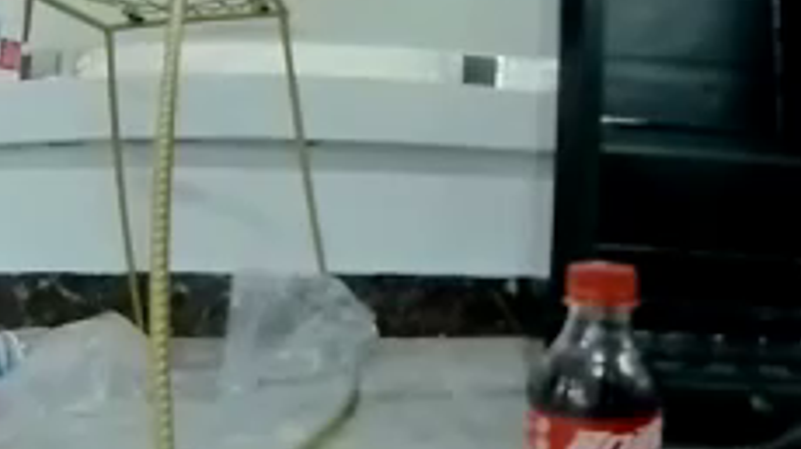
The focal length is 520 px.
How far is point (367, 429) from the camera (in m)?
0.442
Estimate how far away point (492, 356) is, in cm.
70.0
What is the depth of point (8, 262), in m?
0.672
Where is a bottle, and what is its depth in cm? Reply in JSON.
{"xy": [593, 395], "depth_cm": 20.5}
